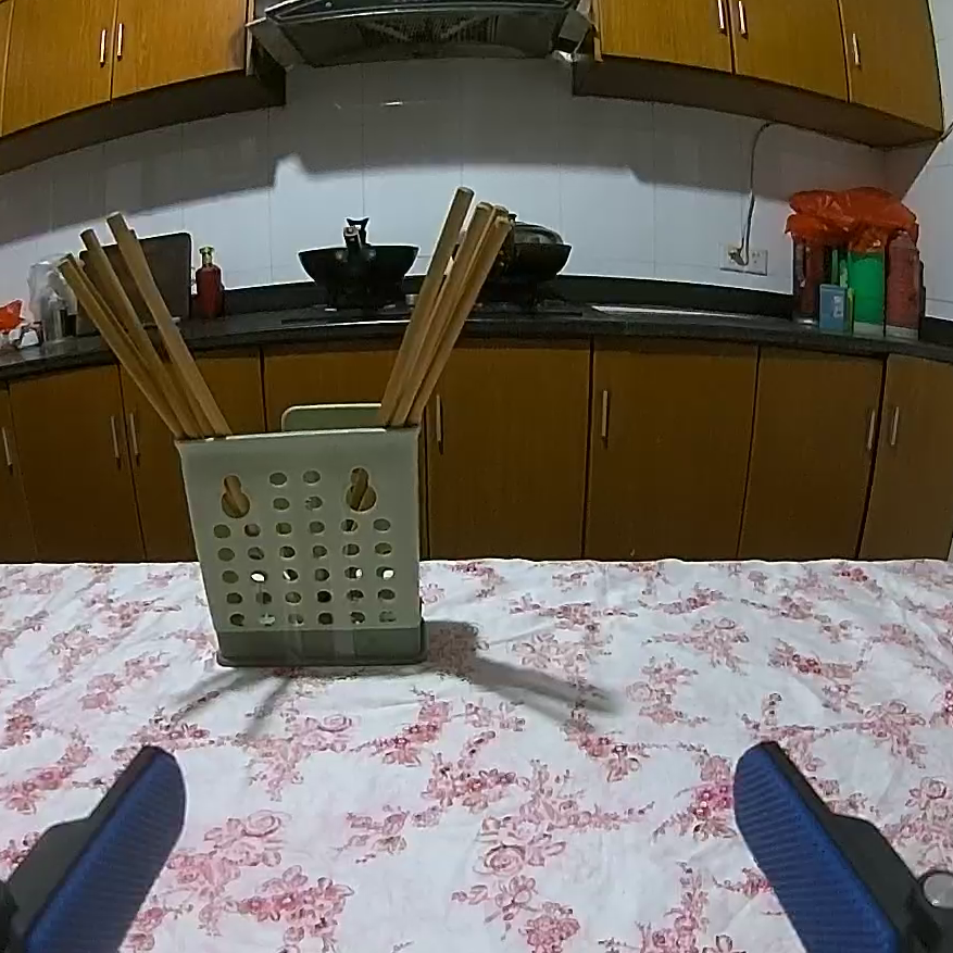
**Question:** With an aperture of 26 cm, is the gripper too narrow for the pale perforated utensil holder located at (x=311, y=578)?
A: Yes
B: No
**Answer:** B: No

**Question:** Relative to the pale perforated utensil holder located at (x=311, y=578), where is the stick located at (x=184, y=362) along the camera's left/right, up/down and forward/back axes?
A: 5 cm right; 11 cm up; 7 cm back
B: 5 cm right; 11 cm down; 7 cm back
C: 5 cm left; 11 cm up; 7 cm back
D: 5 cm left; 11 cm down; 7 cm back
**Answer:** C: 5 cm left; 11 cm up; 7 cm back

